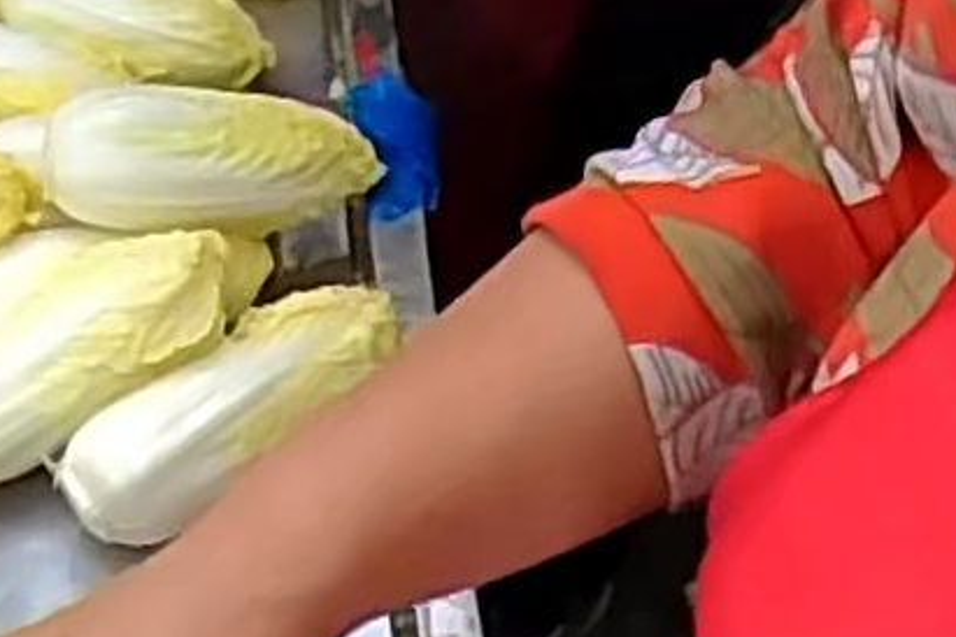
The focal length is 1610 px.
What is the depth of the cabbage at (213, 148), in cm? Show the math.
Edges: (40, 159), (378, 159)
True span ≈ 11.9 cm
Apparent span = 378 − 40 = 338 px
Depth = focal length × true span / apparent span = 1610 × 11.9 / 338 = 56.7 cm
